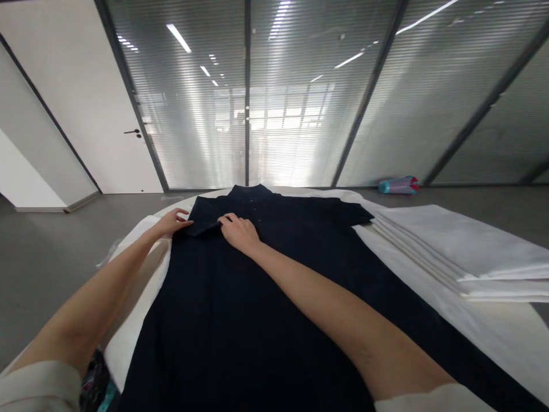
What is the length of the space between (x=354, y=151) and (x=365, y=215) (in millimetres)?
2030

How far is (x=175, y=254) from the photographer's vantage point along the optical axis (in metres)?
0.37

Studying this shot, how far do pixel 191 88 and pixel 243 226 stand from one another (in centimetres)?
359.6

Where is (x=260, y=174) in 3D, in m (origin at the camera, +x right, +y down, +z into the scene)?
(-0.327, -0.956, 4.147)

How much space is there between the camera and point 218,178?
497.6cm

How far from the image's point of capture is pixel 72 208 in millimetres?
1722

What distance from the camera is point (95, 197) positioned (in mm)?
2013

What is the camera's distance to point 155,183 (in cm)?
198.9

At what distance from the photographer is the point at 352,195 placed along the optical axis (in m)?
0.71

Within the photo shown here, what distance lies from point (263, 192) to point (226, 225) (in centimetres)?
31.8

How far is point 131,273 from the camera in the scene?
284mm

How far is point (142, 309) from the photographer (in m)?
0.25

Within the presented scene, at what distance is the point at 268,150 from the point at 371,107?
7.063ft

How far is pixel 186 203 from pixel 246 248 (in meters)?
0.36

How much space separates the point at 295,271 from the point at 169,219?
316mm

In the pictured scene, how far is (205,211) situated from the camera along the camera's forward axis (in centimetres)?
52.4

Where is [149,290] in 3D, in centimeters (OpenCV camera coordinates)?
(-22.5, 20.8, 28.7)

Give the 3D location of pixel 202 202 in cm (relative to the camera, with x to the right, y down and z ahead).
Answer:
(-23.4, -1.4, 56.5)
